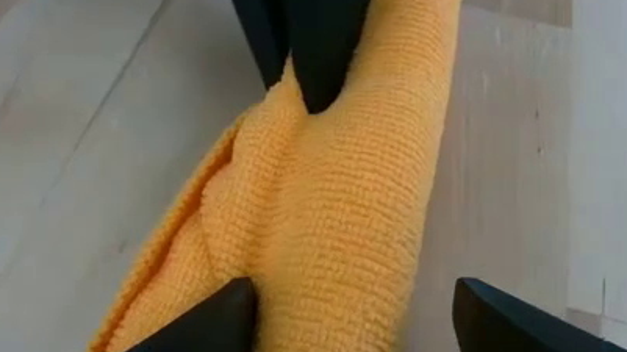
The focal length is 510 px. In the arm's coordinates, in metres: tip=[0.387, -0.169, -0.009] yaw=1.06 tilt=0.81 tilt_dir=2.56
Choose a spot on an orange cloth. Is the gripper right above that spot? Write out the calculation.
Orange cloth: pixel (296, 215)
Going straight down, the gripper lands at: (349, 303)
Gap right in the image ≈ -0.012 m
Gap up in the image ≈ 0.019 m
Image right, in the arm's axes = (cos(yaw), sin(yaw)) = (cos(1.06), sin(1.06)) = (0.489, 0.872)
Image up, in the arm's axes = (-sin(yaw), cos(yaw)) = (-0.872, 0.489)
Move = gap right · image right + gap up · image up = -0.012 · (0.489, 0.872) + 0.019 · (-0.872, 0.489) = (-0.022, -0.001) m
Target = tip + move = (0.387, -0.169) + (-0.022, -0.001) = (0.365, -0.170) m
Length of the move = √((-0.022)² + (-0.001)²) = 0.022 m
Lined up (within 0.02 m)? 0.022 ≥ 0.02, so no
